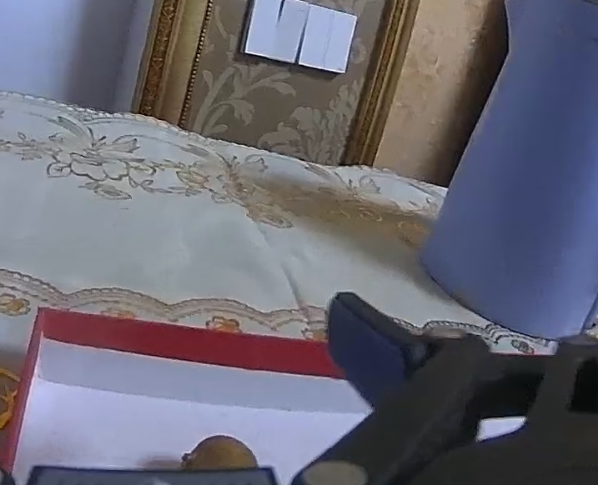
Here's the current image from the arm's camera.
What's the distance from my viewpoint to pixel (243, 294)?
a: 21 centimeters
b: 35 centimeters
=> b
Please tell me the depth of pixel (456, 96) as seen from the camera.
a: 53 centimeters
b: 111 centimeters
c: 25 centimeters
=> b
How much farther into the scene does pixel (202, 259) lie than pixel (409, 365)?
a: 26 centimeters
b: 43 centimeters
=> a
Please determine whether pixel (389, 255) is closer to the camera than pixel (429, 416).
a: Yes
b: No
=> b
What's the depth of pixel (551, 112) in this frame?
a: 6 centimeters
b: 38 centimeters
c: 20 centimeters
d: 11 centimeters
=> b
